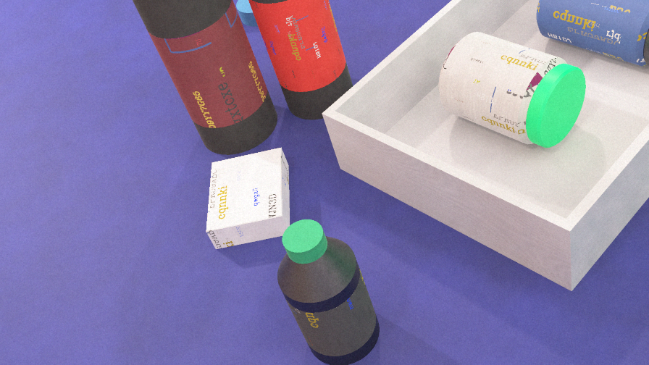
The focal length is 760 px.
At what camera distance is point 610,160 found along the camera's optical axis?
674 millimetres

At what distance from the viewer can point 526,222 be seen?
578 millimetres

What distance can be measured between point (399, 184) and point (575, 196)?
15.3 centimetres

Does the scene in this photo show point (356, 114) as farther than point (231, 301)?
Yes

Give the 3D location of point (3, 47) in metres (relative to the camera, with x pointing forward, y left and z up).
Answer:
(1.105, 0.469, 0.198)

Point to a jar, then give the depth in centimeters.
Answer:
(512, 89), 66.3 centimeters

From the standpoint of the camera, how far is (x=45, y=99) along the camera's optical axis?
0.980 metres

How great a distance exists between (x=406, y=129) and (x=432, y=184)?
13.5 cm

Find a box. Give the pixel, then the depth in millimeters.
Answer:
(248, 198), 718 millimeters

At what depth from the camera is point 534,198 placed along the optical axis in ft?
2.185

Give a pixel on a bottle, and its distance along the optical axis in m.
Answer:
[327,295], 0.539 m

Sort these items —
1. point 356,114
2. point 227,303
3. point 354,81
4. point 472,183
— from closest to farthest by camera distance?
point 472,183, point 227,303, point 356,114, point 354,81

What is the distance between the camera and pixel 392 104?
2.496 ft

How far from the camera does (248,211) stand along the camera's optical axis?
2.320 feet

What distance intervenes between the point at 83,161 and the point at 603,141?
0.562 m

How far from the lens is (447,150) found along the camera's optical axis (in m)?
0.733

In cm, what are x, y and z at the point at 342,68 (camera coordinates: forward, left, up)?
(79.6, -1.9, 12.0)

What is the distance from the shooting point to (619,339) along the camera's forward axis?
22.02 inches

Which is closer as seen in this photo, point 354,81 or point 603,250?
point 603,250

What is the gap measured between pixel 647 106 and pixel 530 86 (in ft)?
0.446
